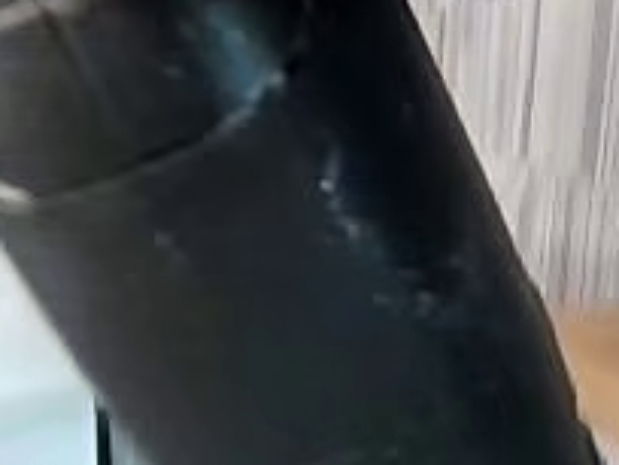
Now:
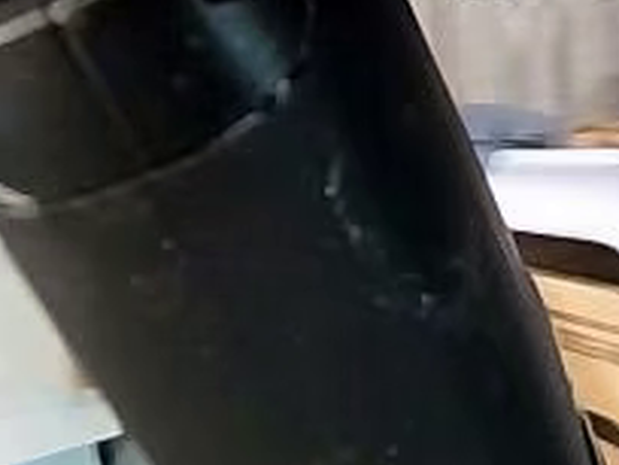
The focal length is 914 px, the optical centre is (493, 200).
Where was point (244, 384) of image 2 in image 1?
on the gripper
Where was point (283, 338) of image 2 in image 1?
on the gripper
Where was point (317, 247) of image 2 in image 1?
on the gripper
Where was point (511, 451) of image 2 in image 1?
on the gripper
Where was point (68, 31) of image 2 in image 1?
on the gripper
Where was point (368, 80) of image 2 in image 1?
on the gripper
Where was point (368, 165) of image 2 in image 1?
on the gripper
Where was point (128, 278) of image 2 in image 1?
on the gripper
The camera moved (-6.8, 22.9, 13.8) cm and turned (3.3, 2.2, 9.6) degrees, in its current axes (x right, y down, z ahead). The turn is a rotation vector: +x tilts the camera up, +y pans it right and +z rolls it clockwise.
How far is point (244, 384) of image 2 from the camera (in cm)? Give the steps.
Match in image 1: it moves with the camera, so can't triangulate
Depth by eye ~ 6.7 cm
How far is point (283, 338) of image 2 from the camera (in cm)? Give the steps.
Match in image 1: it moves with the camera, so can't triangulate
Depth by eye ~ 6.6 cm
